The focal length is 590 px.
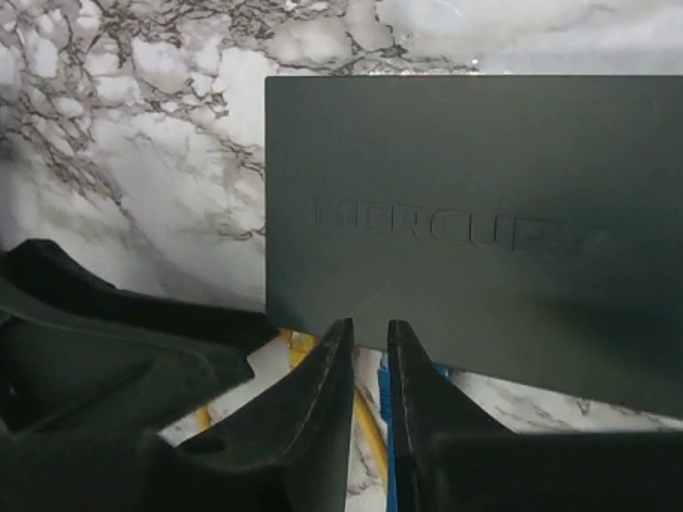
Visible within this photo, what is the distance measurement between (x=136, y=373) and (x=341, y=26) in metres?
0.154

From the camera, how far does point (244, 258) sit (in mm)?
281

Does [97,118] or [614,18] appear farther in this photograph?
[97,118]

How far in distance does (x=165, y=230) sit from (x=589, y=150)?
21.6cm

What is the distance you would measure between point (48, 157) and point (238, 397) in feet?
0.592

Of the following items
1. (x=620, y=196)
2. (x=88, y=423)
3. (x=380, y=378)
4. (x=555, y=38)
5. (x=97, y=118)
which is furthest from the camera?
(x=97, y=118)

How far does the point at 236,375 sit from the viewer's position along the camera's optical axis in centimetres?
22.4

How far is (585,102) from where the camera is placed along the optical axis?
16.3cm

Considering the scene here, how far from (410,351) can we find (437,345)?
0.296 feet

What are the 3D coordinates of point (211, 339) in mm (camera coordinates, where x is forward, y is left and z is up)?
(261, 56, -36)

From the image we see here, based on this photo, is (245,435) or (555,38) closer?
(245,435)

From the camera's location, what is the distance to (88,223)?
342 mm

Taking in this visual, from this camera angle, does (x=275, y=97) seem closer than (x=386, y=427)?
Yes

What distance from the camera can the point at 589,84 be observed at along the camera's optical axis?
162 millimetres

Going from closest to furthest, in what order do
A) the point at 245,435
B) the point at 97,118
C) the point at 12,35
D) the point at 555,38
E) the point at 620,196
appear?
the point at 245,435
the point at 620,196
the point at 555,38
the point at 97,118
the point at 12,35

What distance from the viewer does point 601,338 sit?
172mm

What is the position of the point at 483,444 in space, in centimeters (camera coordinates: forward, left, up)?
(3.3, -0.8, -1.1)

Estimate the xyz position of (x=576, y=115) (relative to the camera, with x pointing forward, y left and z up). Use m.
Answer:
(0.165, -0.068, 0.041)

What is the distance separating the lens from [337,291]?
0.733ft

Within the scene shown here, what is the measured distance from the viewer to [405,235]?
8.00 inches

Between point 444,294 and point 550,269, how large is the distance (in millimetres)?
38

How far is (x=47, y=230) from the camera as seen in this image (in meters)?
0.365

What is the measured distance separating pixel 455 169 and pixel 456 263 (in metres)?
0.031
